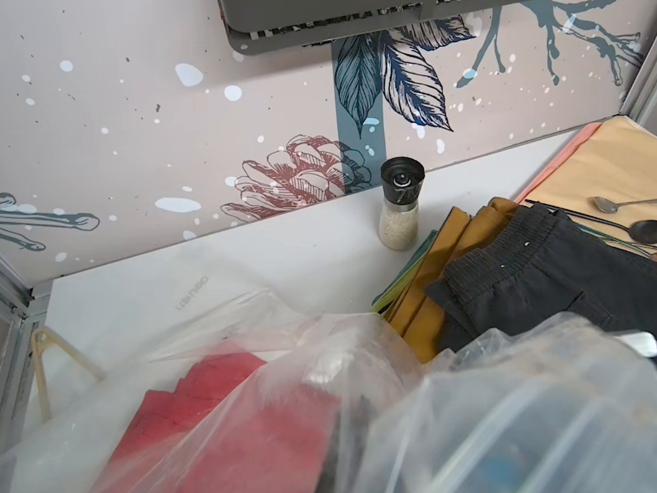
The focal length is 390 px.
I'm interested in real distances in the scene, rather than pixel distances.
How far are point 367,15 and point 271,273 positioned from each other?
1.204 ft

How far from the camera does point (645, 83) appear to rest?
0.747 m

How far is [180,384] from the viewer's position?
0.500m

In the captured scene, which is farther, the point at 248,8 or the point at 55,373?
the point at 55,373

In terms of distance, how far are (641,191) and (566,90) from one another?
9.55 inches

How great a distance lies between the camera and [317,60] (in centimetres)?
56.0

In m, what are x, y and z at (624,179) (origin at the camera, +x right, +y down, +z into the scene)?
(0.530, -0.113, 0.649)

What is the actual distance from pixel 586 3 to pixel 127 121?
77.5cm

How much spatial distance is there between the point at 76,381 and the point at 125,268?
16.5cm

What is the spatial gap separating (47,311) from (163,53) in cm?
38.9

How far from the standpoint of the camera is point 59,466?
0.476m

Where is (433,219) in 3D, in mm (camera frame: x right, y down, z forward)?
(179, -44, 642)

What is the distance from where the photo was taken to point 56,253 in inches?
25.24

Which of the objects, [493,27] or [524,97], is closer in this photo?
[493,27]

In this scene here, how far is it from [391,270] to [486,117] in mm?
371

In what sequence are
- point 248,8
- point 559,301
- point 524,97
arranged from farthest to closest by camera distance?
1. point 524,97
2. point 559,301
3. point 248,8

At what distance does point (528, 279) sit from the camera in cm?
38.0

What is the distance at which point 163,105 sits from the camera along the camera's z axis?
21.17 inches

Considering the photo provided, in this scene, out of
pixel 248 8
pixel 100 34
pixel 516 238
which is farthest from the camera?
pixel 100 34

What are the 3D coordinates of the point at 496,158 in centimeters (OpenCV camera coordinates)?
(32.9, -16.2, 72.3)

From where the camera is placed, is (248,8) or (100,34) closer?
(248,8)

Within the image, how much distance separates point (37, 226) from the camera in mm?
603

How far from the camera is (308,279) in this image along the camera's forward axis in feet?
1.943
